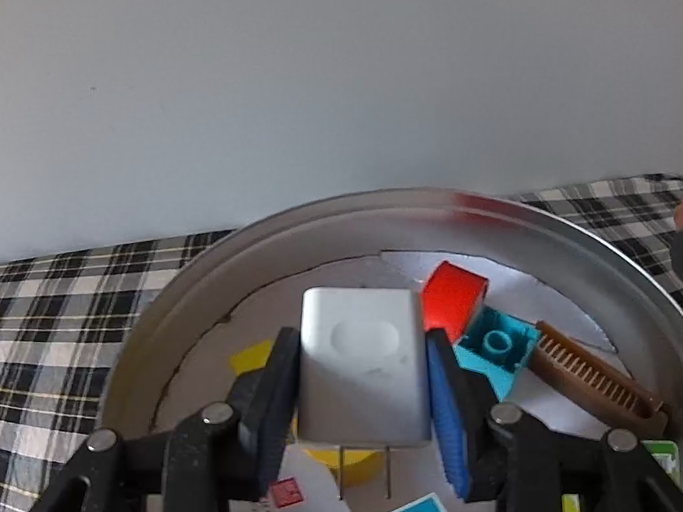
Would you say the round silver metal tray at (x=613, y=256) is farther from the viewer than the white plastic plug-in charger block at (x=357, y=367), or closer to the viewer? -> farther
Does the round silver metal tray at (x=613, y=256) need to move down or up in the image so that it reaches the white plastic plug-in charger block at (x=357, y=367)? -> down
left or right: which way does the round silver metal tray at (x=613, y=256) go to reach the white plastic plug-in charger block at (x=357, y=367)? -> left
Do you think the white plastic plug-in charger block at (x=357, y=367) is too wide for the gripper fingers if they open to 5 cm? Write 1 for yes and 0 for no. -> 0
